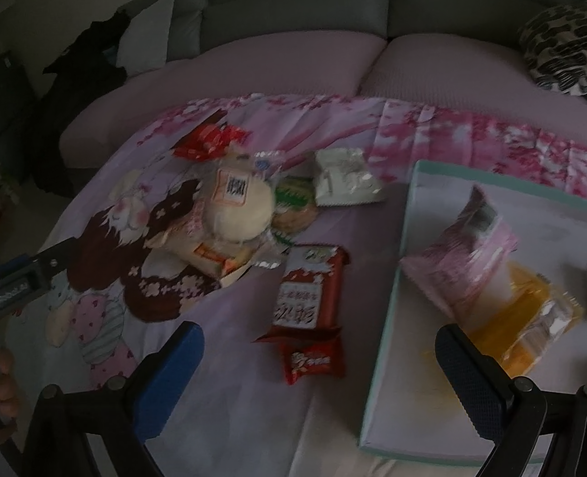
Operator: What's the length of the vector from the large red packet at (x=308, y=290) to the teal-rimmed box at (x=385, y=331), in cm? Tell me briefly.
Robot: ~6.0 cm
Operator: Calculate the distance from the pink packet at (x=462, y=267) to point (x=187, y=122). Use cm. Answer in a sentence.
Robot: They're about 46.0 cm apart.
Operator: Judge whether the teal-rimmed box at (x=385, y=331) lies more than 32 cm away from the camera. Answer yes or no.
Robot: no
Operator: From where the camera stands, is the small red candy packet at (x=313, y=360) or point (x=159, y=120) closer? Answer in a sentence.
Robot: The closer one is the small red candy packet at (x=313, y=360).
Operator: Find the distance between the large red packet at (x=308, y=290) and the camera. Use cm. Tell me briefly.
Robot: About 18.8 cm from the camera.
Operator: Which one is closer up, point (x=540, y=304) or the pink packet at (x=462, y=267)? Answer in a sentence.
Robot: Point (x=540, y=304) is nearer.
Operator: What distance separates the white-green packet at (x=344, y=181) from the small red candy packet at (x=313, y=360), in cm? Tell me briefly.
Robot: Estimated: 15.3 cm.
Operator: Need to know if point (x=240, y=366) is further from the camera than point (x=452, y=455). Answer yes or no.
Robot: yes
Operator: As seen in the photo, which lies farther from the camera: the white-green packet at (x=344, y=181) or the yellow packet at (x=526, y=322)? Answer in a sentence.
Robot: That's the white-green packet.
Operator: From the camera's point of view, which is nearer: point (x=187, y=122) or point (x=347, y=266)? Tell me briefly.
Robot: Point (x=347, y=266), I think.
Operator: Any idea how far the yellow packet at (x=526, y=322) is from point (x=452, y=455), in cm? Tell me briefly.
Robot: Estimated: 9.6 cm.
